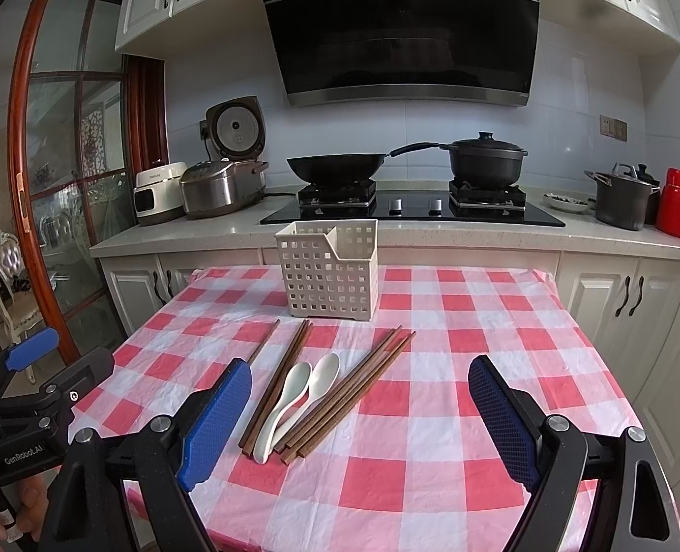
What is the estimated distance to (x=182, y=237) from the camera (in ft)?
2.569

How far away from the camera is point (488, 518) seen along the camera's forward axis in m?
0.172

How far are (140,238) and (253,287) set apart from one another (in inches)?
22.31

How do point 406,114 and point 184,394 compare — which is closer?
point 184,394

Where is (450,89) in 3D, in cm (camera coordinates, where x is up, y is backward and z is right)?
(67.3, -88.4, 38.1)

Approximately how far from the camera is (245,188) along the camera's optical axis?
1.014 metres

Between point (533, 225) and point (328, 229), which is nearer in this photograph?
point (328, 229)

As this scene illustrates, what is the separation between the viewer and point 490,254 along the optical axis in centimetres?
62.4

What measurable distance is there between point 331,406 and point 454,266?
464mm

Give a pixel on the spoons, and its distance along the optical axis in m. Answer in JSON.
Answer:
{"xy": [320, 379], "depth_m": 0.357}

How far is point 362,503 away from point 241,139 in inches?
49.87

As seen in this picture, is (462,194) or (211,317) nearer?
(211,317)

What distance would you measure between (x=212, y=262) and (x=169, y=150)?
959 millimetres

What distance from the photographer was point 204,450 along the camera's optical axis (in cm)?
7.3

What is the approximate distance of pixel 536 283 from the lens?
0.543 metres

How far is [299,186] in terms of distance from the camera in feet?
4.096

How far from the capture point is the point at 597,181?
64.9 centimetres

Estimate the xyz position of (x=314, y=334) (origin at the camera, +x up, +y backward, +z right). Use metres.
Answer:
(-0.090, -0.465, -0.039)
